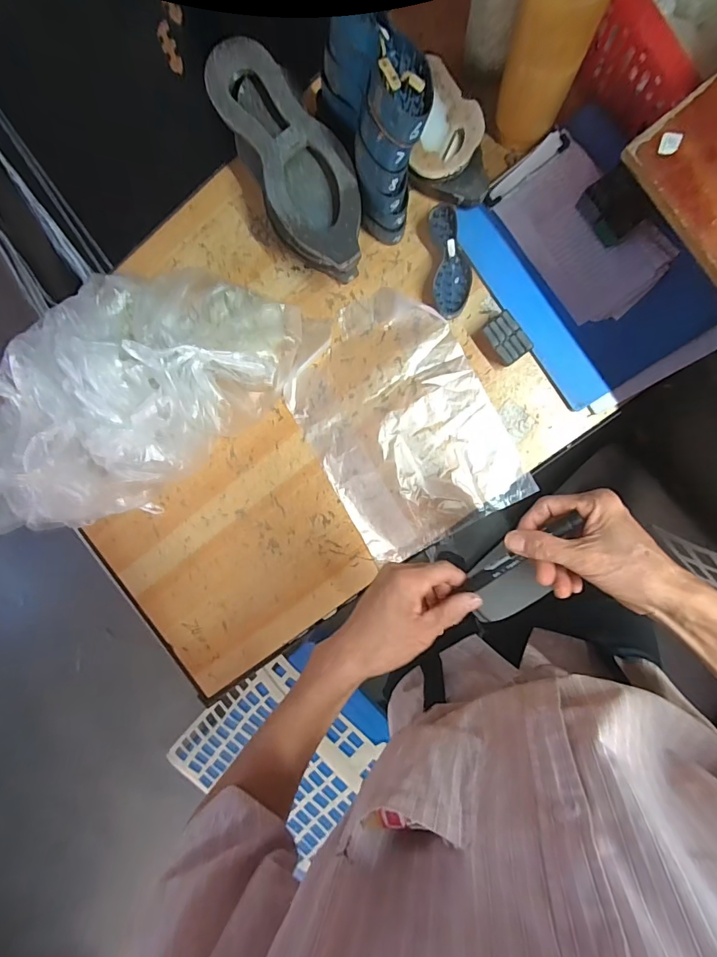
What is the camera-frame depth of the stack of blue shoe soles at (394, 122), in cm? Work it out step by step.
Edges: (411, 43), (368, 233)
Real span across the view ≈ 21.8 cm
Span in pixels = √((411 − 368)² + (233 − 43)²) = 195 px
Focal length ≈ 440 px
Distance = focal length × real span / span in pixels = 440 × 21.8 / 195 = 49.2 cm
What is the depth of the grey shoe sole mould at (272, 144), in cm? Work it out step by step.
Edges: (230, 37), (350, 280)
Real span across the view ≈ 34.9 cm
Span in pixels = √((350 − 230)² + (280 − 37)²) = 271 px
Distance = focal length × real span / span in pixels = 440 × 34.9 / 271 = 56.7 cm
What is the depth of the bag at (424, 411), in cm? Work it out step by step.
Edges: (340, 311), (459, 523)
Real span across the view ≈ 34.9 cm
Span in pixels = √((459 − 340)² + (523 − 311)²) = 243 px
Distance = focal length × real span / span in pixels = 440 × 34.9 / 243 = 63.2 cm
